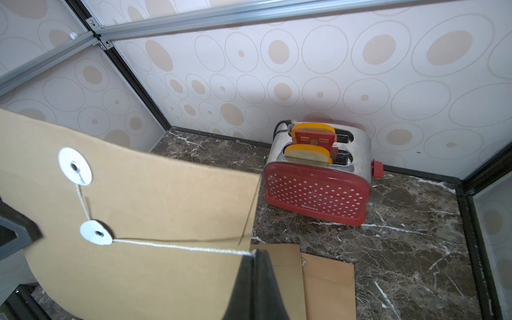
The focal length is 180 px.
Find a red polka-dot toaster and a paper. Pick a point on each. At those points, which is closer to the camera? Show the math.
Red polka-dot toaster: at (324, 191), depth ≈ 40.6 cm
Paper: at (157, 198), depth ≈ 10.6 cm
Depths: 10.6 < 40.6
Closer: paper
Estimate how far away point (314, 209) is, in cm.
48.2
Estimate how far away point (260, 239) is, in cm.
51.5
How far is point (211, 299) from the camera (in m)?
0.13
